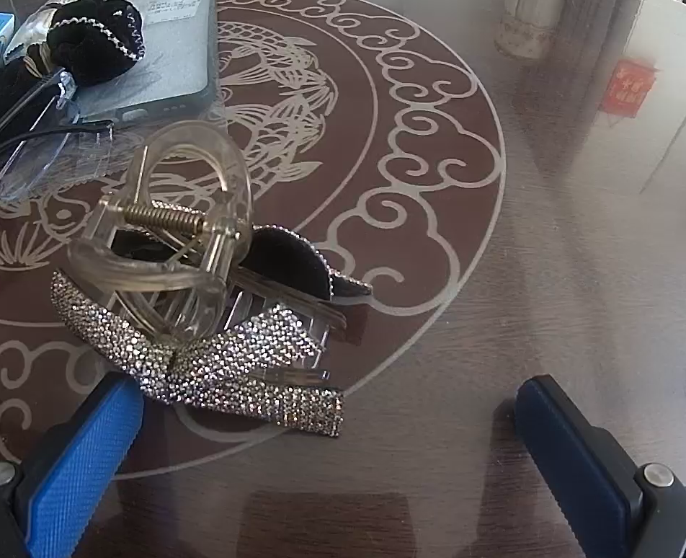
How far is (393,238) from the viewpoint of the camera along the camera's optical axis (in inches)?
5.83

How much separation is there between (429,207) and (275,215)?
0.180ft

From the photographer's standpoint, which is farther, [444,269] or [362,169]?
[362,169]

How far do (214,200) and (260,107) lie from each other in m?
0.058

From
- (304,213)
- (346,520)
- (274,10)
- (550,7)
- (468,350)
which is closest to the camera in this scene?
(346,520)

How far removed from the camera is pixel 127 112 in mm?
171

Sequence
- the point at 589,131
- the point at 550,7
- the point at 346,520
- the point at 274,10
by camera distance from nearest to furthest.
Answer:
the point at 346,520 < the point at 589,131 < the point at 274,10 < the point at 550,7

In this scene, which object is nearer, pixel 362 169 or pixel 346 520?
pixel 346 520

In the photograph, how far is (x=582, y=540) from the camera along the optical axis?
0.070 metres

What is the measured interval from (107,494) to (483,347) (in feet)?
0.382

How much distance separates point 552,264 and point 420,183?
0.188 ft

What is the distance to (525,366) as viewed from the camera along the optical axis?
124 mm

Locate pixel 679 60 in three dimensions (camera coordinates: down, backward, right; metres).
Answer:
(-0.177, -0.260, 0.290)

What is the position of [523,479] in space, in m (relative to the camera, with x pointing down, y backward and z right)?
(0.056, -0.106, 0.050)

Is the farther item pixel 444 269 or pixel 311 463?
pixel 444 269

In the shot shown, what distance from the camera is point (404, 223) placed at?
0.152 meters

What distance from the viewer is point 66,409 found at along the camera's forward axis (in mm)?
111

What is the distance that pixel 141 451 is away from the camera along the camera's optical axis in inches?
4.20

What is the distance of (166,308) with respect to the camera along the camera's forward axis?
11.0 cm

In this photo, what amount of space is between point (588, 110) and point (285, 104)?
0.159m

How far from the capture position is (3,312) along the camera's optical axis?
0.412 ft

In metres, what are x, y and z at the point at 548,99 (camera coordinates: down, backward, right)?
(-0.092, -0.201, 0.108)

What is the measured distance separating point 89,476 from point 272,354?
51 millimetres
